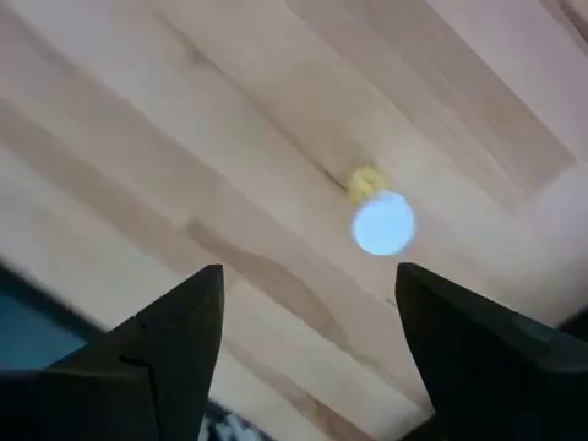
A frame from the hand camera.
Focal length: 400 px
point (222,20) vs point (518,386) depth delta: 13.5 cm
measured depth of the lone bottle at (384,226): 16.8 cm
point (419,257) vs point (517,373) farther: point (419,257)
